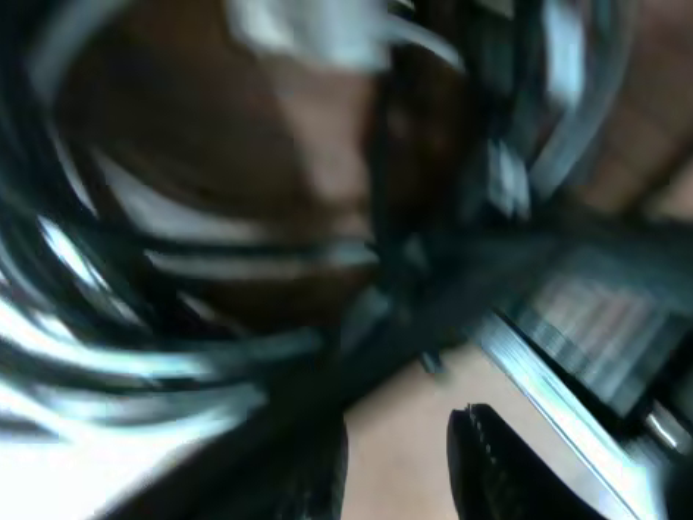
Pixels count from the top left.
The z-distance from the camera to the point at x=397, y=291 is 10.6 cm.
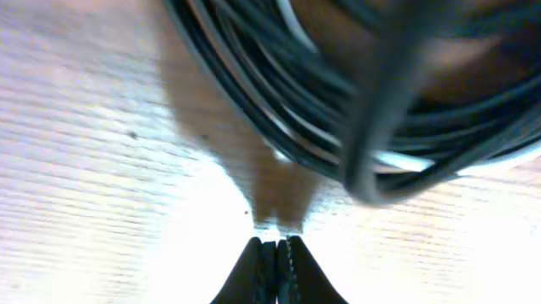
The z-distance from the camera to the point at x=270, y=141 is 7.7 cm.
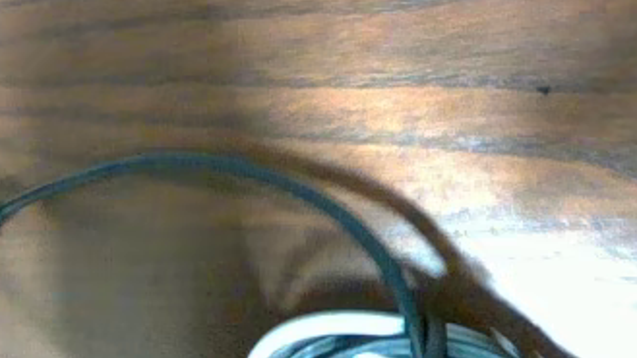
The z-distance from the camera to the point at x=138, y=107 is 19.1 cm.
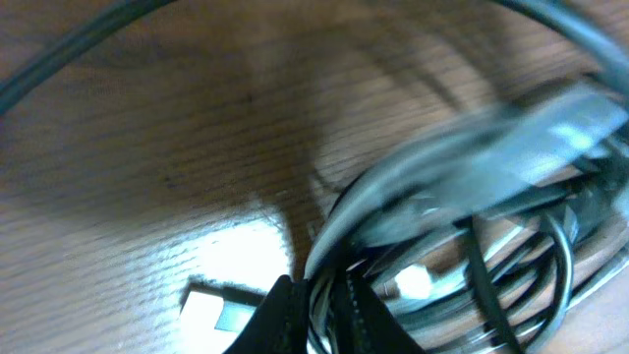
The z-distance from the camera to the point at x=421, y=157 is 13.3 cm.
